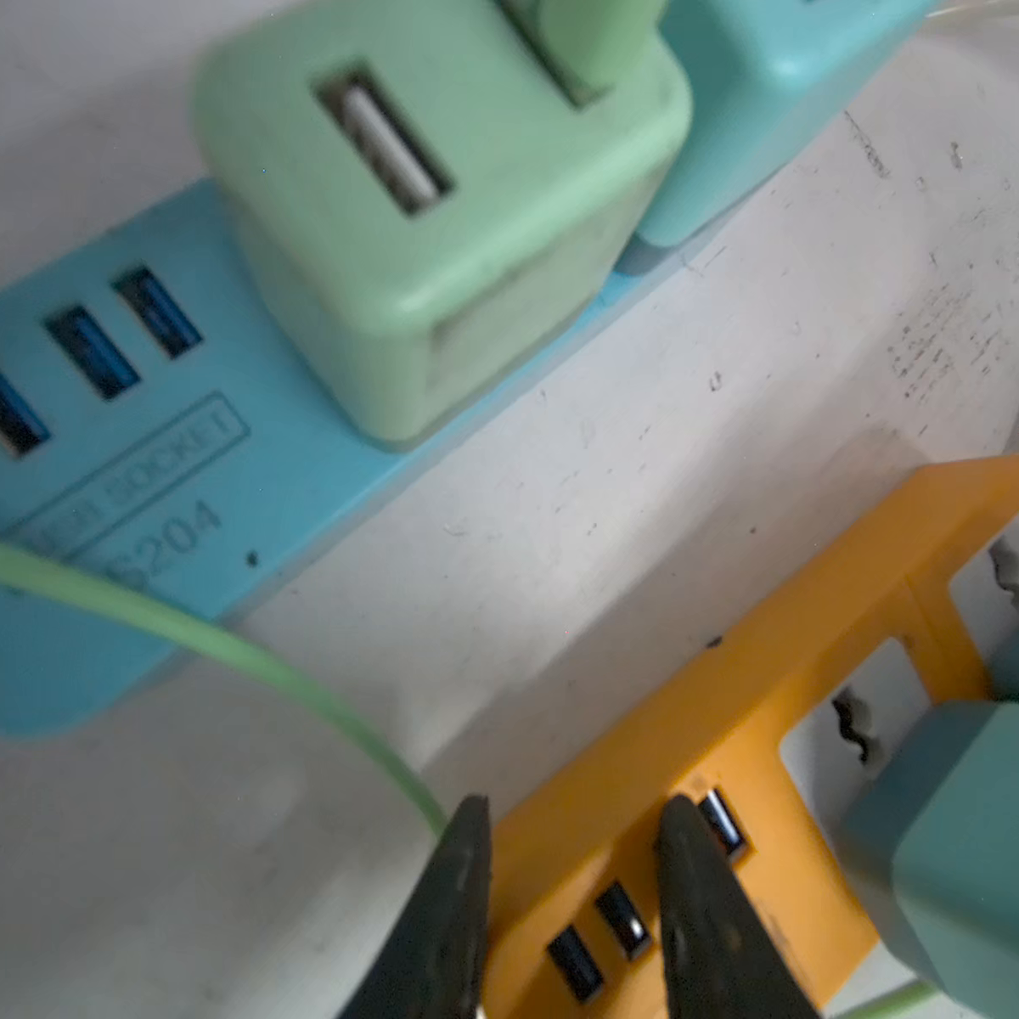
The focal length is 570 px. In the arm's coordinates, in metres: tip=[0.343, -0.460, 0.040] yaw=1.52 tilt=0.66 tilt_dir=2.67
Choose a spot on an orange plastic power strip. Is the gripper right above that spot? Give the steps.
Orange plastic power strip: pixel (697, 740)
Where the gripper would land: (564, 810)
Gap right in the image ≈ 0.024 m
Gap up in the image ≈ 0.010 m
Image right, in the arm's axes = (cos(yaw), sin(yaw)) = (cos(1.52), sin(1.52)) = (0.051, 0.999)
Image up, in the arm's axes = (-sin(yaw), cos(yaw)) = (-0.999, 0.051)
Move = gap right × image right + gap up × image up = 0.024 × (0.051, 0.999) + 0.010 × (-0.999, 0.051) = (-0.009, 0.024) m
Target = tip + move = (0.343, -0.460) + (-0.009, 0.024) = (0.334, -0.436) m
Distance to move = √((-0.009)² + 0.024²) = 0.026 m
Lined up (within 0.02 m)? 0.026 ≥ 0.02, so no
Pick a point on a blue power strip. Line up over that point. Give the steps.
Blue power strip: pixel (114, 422)
Where the gripper would land: (564, 810)
Gap right in the image ≈ -0.066 m
Gap up in the image ≈ 0.058 m
Image right, in the arm's axes = (cos(yaw), sin(yaw)) = (cos(1.52), sin(1.52)) = (0.051, 0.999)
Image up, in the arm's axes = (-sin(yaw), cos(yaw)) = (-0.999, 0.051)
Move = gap right × image right + gap up × image up = -0.066 × (0.051, 0.999) + 0.058 × (-0.999, 0.051) = (-0.061, -0.063) m
Target = tip + move = (0.343, -0.460) + (-0.061, -0.063) = (0.282, -0.523) m
Distance to move = √((-0.061)² + (-0.063)²) = 0.088 m
Lined up already (within 0.02 m)? 0.088 ≥ 0.02, so no
